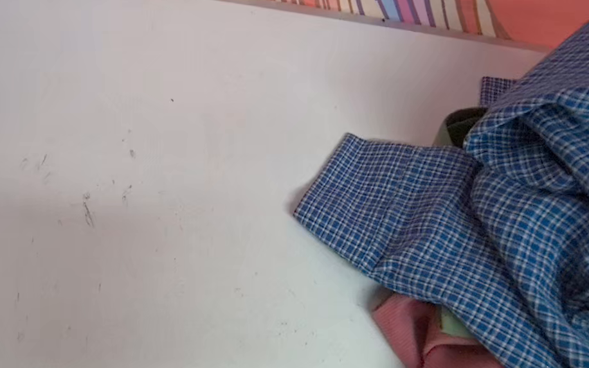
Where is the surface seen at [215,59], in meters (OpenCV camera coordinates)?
(-0.067, -0.094, 0.356)

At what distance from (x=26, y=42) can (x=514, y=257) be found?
1.109 feet

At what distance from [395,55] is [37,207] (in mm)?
343

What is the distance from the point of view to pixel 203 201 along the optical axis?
0.28 m

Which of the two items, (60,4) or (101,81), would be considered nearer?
(101,81)

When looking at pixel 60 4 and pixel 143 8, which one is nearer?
pixel 60 4

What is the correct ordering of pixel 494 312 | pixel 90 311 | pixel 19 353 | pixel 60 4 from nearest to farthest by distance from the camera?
pixel 19 353 → pixel 90 311 → pixel 494 312 → pixel 60 4

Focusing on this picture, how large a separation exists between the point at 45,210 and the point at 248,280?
0.13 metres

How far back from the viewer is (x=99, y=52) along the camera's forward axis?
0.31 m

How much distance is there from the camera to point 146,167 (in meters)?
0.28

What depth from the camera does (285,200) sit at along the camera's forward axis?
0.31 m

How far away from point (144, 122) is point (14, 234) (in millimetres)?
116

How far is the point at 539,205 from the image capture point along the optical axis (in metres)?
0.27

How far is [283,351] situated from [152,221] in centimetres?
10.8

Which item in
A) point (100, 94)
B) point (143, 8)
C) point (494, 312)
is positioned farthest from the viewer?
point (143, 8)

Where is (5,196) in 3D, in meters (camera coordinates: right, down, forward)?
(-0.172, 0.006, 0.226)

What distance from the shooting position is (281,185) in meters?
0.31

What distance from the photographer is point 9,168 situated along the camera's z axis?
236 mm

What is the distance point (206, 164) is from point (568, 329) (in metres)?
0.21

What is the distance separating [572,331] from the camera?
25.0cm

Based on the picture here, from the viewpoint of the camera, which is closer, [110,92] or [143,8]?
[110,92]

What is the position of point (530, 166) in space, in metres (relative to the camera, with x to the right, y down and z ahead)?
(0.124, -0.007, 0.283)

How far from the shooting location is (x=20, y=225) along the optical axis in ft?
0.73
